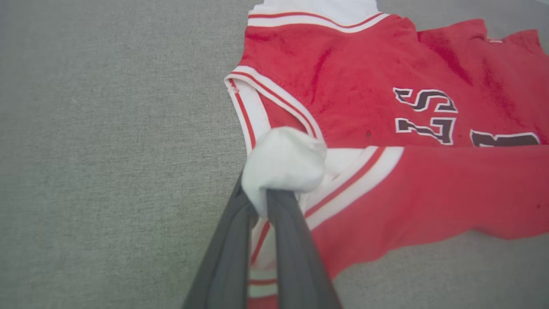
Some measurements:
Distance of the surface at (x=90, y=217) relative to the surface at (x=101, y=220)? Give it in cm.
0.9
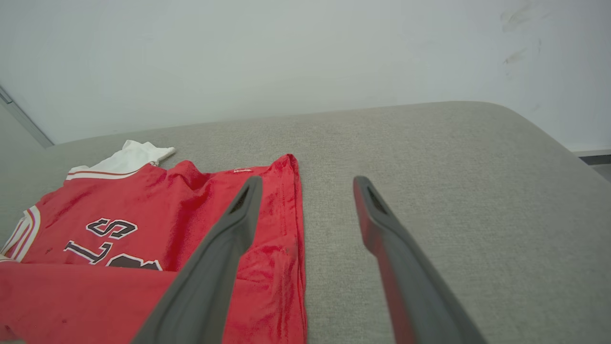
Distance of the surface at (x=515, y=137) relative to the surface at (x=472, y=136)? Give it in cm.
6.4
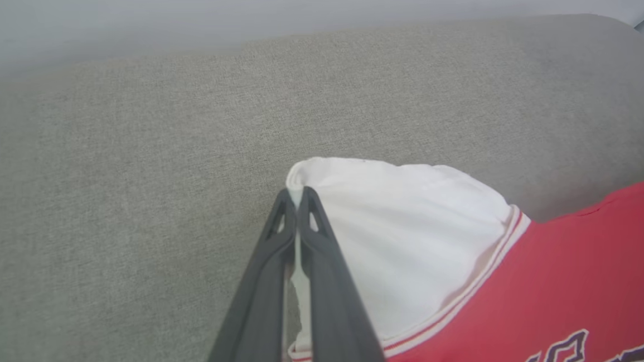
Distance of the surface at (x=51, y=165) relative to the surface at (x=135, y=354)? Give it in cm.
15.5
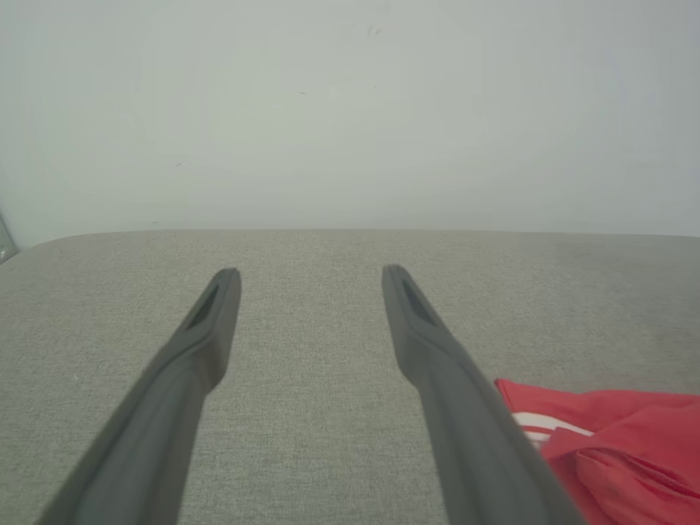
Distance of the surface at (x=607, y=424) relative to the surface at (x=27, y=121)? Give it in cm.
81.0
